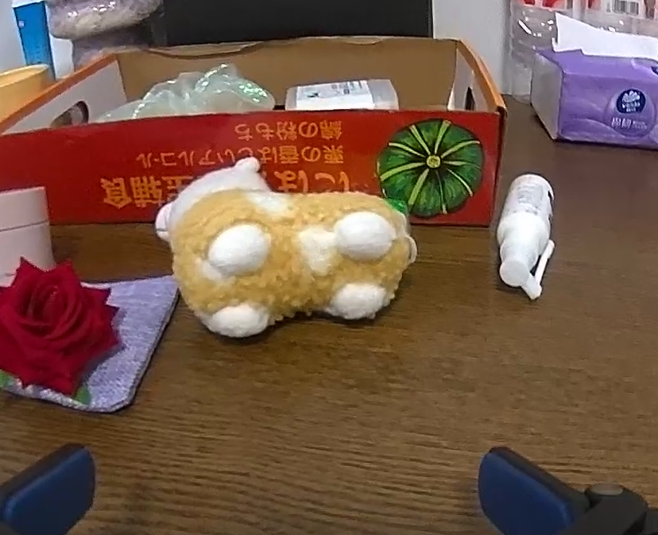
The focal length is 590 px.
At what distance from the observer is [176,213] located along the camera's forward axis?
28.2cm

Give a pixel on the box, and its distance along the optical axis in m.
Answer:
(208, 141), 0.329 m

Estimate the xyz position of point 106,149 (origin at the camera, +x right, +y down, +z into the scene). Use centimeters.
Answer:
(-13.3, -7.3, 33.6)

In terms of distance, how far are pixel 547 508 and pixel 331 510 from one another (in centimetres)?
10.1

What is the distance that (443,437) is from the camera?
0.209 m

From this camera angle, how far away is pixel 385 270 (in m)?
0.251

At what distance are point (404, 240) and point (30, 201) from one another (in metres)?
0.190

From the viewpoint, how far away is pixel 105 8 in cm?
54.5

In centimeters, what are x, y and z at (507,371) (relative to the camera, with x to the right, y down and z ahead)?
(7.5, 4.3, 23.7)

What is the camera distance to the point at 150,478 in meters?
0.194

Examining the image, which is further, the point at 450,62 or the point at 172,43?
the point at 172,43

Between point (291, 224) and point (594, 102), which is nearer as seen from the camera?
point (291, 224)

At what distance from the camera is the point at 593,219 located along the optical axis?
0.357 m

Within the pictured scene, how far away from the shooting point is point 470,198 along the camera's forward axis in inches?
13.15

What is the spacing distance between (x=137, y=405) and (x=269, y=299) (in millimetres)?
70

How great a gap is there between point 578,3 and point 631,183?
0.772 feet

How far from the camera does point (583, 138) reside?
47.1 cm

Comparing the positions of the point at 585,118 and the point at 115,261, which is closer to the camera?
the point at 115,261
